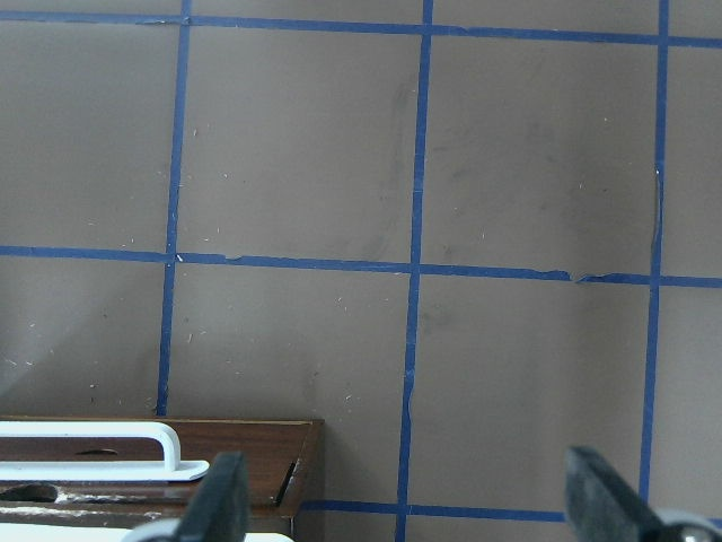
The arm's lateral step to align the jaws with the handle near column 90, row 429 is 22.9 cm left.
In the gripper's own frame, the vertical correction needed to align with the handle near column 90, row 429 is 9.2 cm down.
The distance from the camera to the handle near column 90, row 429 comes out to 41.2 cm.
